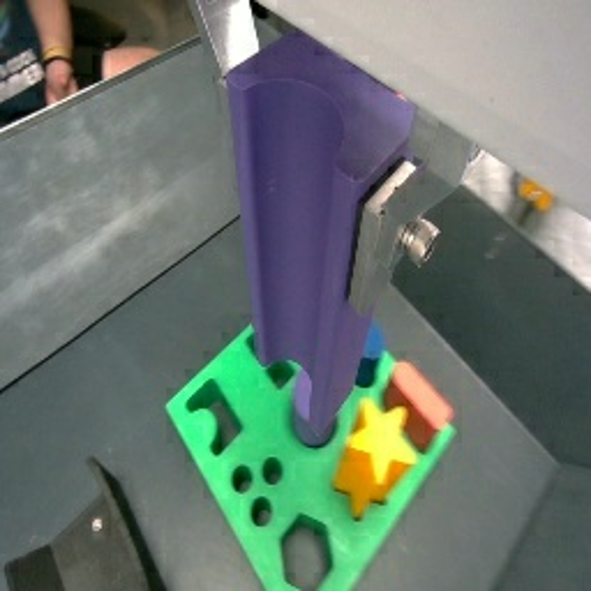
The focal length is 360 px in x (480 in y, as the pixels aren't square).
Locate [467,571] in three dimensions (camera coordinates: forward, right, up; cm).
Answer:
(38.0, 19.1, -22.1)

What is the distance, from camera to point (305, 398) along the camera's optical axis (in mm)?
354

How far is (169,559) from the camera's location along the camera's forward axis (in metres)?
0.38

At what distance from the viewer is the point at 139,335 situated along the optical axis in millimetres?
494

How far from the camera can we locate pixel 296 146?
0.480 ft

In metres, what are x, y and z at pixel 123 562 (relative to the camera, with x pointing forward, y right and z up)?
(0.370, -0.171, -0.208)

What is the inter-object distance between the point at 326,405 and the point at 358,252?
97 mm

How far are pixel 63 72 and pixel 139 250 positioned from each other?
54.2 centimetres

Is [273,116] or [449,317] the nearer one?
[273,116]

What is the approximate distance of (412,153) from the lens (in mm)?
117

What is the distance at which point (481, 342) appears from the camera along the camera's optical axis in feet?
1.52

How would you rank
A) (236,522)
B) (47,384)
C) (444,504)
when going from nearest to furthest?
1. (236,522)
2. (444,504)
3. (47,384)

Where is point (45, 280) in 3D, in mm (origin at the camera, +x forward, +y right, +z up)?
(467, -319, 15)

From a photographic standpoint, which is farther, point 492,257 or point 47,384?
point 47,384

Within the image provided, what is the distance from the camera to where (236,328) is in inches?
19.77

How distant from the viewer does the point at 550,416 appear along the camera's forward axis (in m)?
0.42

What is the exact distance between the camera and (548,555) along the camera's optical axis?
1.201ft

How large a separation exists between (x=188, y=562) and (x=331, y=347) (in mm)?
315

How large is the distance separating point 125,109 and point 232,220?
0.19 metres

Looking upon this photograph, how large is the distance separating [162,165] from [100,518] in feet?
1.17

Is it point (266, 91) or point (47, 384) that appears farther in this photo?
point (47, 384)

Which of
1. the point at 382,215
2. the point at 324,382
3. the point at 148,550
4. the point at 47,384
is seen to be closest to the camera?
the point at 382,215

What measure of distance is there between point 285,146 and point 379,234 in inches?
2.17
